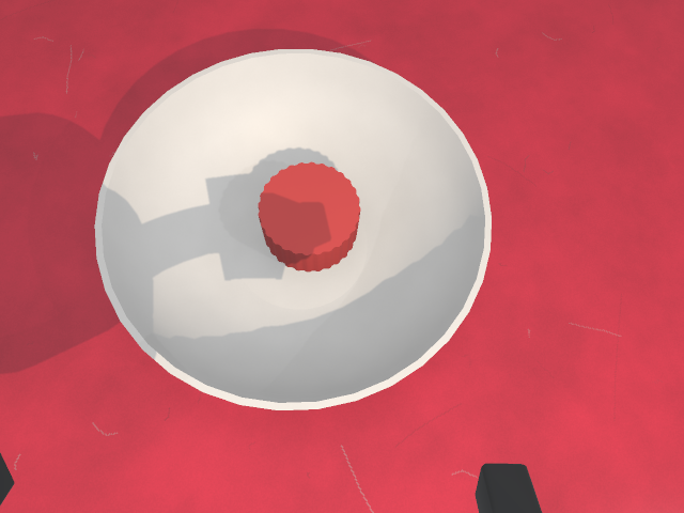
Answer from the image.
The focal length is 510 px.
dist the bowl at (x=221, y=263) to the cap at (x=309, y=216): 5.6 cm
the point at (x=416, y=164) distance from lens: 27.8 cm
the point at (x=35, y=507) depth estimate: 23.7 cm
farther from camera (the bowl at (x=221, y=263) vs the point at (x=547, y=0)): the point at (x=547, y=0)
